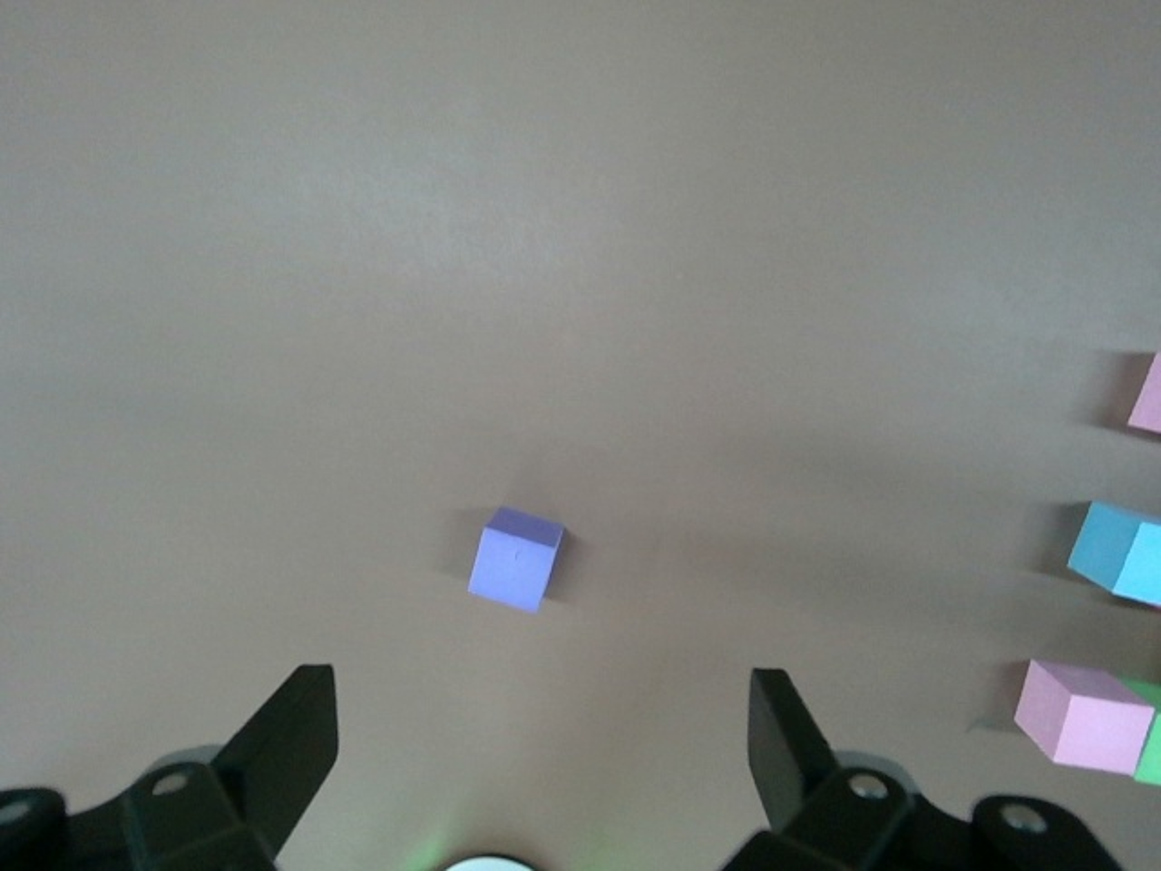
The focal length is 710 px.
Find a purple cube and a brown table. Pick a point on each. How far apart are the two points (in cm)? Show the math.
Purple cube: pixel (517, 559), depth: about 57.2 cm
Brown table: pixel (545, 218), depth: about 57.9 cm
Difference across the image: about 28.1 cm
Depth difference = 57.9 - 57.2 = 0.7 cm
Distance = sqrt(difference across the image^2 + depth difference^2) = sqrt(28.1^2 + 0.7^2) = 28.1 cm
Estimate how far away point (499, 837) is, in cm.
68.8
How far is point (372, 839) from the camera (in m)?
0.702
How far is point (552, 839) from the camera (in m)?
0.683
